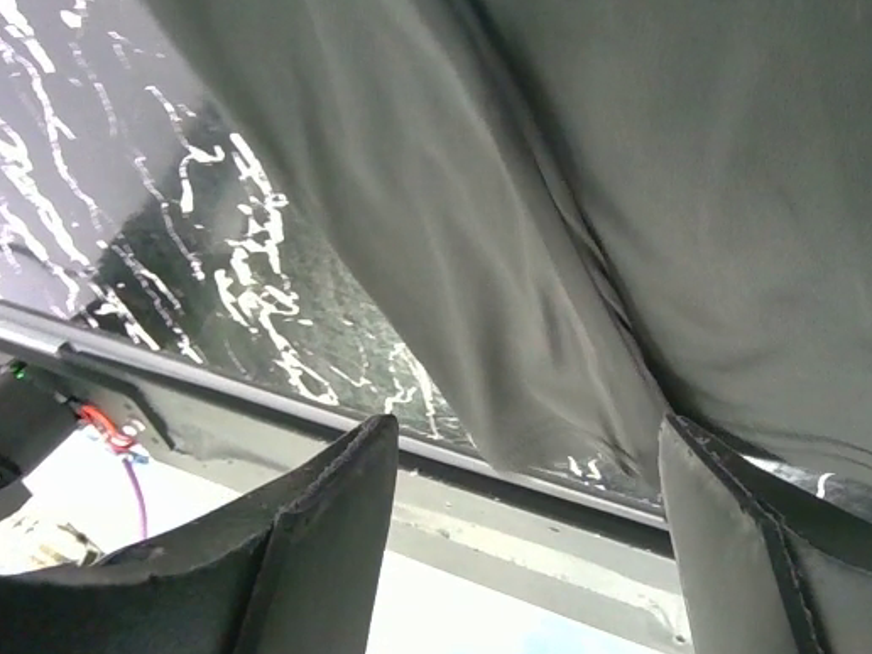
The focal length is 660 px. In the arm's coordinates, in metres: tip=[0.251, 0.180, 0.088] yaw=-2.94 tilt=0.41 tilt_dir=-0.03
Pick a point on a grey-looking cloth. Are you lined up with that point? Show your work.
Grey-looking cloth: pixel (637, 174)
Where the gripper would land: (631, 233)
Error right in the picture ~ 0.000 m
Error up in the picture ~ 0.020 m
Picture right, in the arm's axes = (cos(yaw), sin(yaw)) = (cos(-2.94), sin(-2.94)) = (-0.980, -0.200)
Picture up, in the arm's axes = (-sin(yaw), cos(yaw)) = (0.200, -0.980)
Move = error right * picture right + error up * picture up = 0.000 * (-0.980, -0.200) + 0.020 * (0.200, -0.980) = (0.004, -0.020) m
Target = tip + move = (0.251, 0.180) + (0.004, -0.020) = (0.255, 0.160) m
Distance to move = sqrt(0.004**2 + (-0.020)**2) = 0.02040 m
Lined up (within 0.02 m)? 0.02040 >= 0.02, so no
